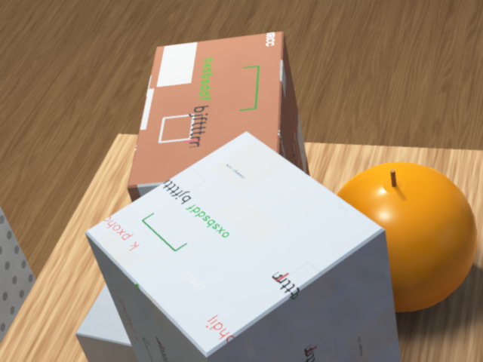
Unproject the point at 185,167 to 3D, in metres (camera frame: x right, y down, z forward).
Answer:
(-0.023, -0.006, 0.391)

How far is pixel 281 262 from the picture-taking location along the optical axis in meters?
0.295

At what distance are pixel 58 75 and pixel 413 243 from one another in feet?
5.266

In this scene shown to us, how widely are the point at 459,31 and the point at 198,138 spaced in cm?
153.0

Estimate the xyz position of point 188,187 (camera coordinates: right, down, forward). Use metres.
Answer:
(-0.018, 0.002, 0.328)

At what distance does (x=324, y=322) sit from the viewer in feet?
0.988

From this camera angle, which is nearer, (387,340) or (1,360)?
(387,340)

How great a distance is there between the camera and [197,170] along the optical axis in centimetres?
33.4

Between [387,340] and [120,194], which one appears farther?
[120,194]

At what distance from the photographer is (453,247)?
47.9cm

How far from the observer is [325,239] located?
29.8cm

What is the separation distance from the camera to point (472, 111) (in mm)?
1661

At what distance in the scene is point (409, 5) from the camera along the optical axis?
1940 millimetres

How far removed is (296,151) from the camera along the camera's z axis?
1.504ft

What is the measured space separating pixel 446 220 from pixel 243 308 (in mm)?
221

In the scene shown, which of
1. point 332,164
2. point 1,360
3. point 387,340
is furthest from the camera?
point 332,164

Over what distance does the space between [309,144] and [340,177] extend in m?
0.042

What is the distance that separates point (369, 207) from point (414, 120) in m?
1.218

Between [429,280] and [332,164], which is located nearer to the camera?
[429,280]

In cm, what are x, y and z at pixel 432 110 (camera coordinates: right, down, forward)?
(33.6, -12.4, 168.4)

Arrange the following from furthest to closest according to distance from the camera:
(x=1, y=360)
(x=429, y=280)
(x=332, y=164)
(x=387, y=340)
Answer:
(x=332, y=164), (x=1, y=360), (x=429, y=280), (x=387, y=340)

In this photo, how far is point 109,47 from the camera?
2.030m

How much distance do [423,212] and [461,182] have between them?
0.395 feet
